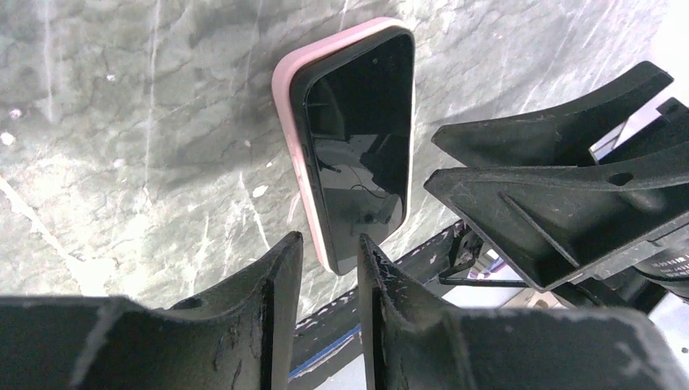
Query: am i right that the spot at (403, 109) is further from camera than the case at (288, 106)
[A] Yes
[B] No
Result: [A]
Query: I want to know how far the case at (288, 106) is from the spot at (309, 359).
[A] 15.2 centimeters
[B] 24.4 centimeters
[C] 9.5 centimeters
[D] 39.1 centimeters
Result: [B]
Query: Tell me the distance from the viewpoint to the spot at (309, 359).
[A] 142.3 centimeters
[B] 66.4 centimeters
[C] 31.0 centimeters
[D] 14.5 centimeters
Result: [C]
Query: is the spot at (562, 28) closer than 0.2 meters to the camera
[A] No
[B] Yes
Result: [A]
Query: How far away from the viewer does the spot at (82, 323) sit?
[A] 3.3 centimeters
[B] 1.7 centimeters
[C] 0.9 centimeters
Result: [A]
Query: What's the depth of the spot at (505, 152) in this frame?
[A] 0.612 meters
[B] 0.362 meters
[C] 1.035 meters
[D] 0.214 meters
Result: [D]
